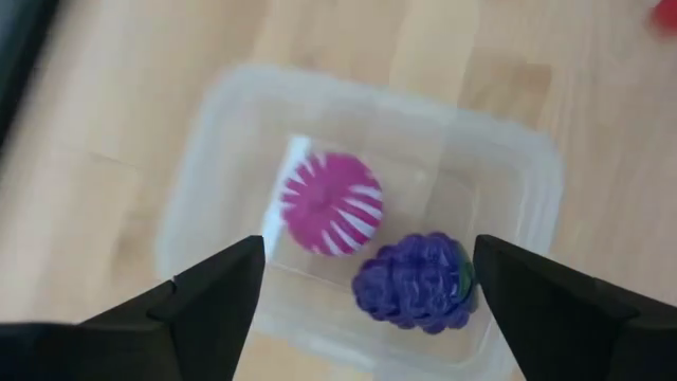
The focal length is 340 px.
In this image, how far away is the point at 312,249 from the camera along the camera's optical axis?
0.587ft

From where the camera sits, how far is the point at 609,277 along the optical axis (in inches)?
7.30

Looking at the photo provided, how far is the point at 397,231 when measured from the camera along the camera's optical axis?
204mm

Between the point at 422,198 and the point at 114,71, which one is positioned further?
the point at 114,71

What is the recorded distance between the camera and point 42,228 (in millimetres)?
240

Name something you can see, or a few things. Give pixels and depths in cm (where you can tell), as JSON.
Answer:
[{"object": "clear tupperware", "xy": [518, 201]}, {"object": "dark blue-purple fruit", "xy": [414, 284], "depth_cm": 15.7}, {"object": "magenta spiky fruit", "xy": [331, 204], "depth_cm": 17.3}]

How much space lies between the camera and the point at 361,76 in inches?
8.65

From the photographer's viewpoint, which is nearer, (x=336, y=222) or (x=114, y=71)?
(x=336, y=222)

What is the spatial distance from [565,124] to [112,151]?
295 mm

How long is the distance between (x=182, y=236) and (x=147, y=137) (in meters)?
0.07

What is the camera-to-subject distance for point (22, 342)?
0.113 feet

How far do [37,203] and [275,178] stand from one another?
0.18m

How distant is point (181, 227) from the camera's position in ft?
0.74

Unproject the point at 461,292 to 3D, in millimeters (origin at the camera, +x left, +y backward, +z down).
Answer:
(-54, -152, 44)

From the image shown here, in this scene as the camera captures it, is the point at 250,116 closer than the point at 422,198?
No

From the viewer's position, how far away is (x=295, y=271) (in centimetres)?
21.0

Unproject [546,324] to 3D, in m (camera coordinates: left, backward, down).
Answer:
(-0.045, -0.075, 0.029)

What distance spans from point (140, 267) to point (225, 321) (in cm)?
18.3
